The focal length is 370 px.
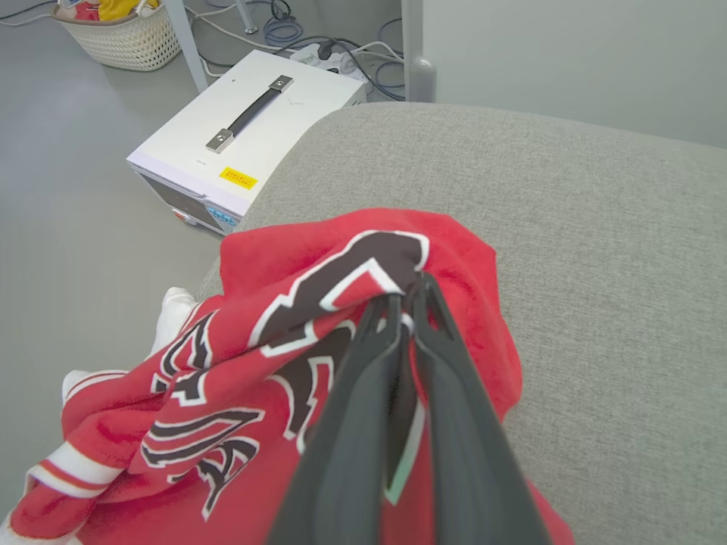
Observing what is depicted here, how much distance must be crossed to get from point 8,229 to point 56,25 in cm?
88.9

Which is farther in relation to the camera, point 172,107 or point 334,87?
point 172,107

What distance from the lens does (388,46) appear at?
941 mm

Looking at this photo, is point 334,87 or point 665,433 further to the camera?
point 334,87

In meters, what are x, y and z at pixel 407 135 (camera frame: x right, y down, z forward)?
(0.038, -0.117, 0.307)

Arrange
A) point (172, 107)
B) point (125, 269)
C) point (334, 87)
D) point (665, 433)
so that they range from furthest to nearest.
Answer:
1. point (172, 107)
2. point (125, 269)
3. point (334, 87)
4. point (665, 433)

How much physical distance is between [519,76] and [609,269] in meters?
0.398

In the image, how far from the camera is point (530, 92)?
50.4cm

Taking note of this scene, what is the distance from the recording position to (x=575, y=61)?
0.444 meters

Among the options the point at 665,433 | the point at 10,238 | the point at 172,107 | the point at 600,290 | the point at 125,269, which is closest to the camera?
the point at 665,433

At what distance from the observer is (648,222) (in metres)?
0.227

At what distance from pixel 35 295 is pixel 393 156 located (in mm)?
795

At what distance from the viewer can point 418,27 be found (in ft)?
1.640

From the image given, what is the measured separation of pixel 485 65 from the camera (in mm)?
502

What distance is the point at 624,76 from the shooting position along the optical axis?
16.93 inches

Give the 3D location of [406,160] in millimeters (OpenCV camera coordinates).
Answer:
(34, -89, 289)

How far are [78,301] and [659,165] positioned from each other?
88.7 centimetres

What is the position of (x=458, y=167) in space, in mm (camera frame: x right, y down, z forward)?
(73, -80, 275)

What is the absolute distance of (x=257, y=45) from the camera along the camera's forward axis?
1032 millimetres

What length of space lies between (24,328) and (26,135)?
0.582 meters

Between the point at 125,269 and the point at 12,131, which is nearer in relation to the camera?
the point at 125,269

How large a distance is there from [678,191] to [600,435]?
185 mm

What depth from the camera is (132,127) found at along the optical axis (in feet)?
3.053
